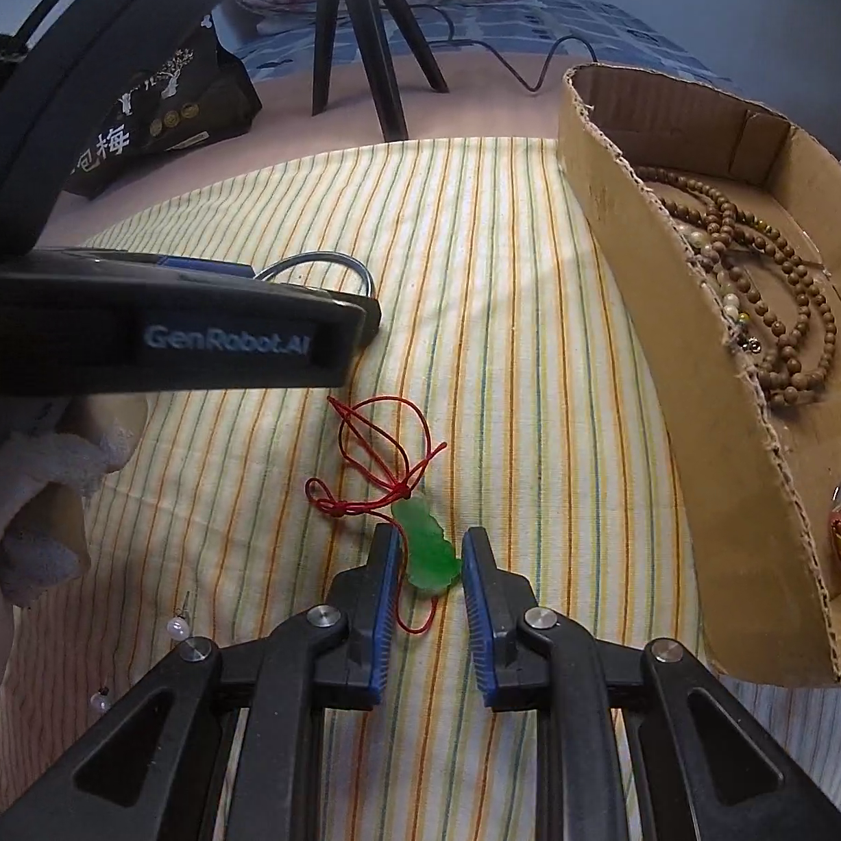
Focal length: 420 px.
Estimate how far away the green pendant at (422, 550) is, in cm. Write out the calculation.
True span ≈ 3.1 cm
Opposite edges: (396, 501), (445, 591)
Span in pixels = √((445 - 396)² + (591 - 501)²) = 102 px
Distance = focal length · true span / span in pixels = 420 · 3.1 / 102 = 12.8 cm
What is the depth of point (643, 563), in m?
0.113
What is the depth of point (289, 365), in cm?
8.4
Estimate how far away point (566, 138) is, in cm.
15.5
